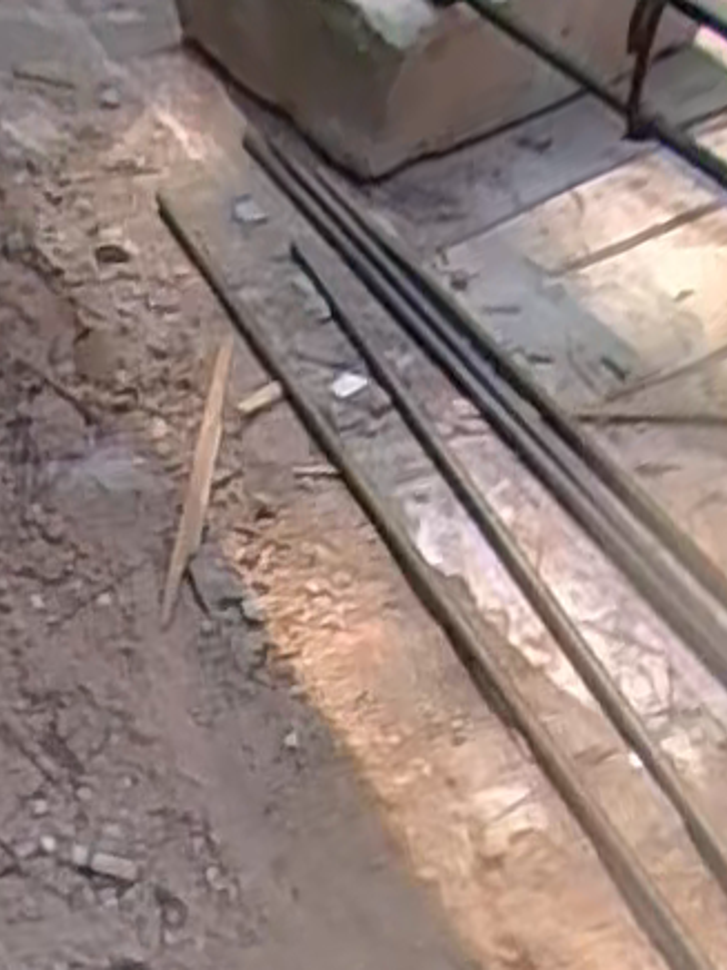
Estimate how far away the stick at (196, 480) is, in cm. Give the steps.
Opposite edges: (232, 338), (168, 623)
Actual size ≈ 14.3 cm
Apparent size = √((232 − 168)² + (623 − 338)²) = 292 px
Focal length ≈ 1460 px
Depth = focal length × actual size ÷ apparent size = 1460 × 14.3 ÷ 292 = 71.5 cm
